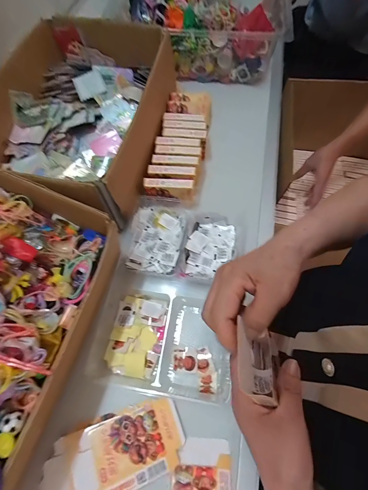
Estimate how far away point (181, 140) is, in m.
0.512
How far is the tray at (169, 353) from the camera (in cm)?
40.2
